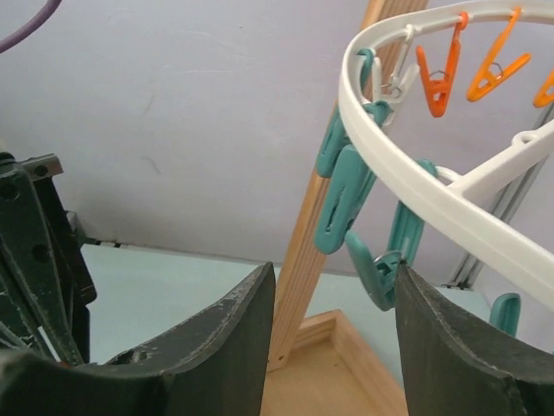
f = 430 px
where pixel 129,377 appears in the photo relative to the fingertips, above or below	below
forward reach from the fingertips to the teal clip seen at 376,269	14 mm
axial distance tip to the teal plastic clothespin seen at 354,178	57 mm
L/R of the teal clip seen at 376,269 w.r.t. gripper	right
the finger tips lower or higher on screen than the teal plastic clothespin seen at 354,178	lower
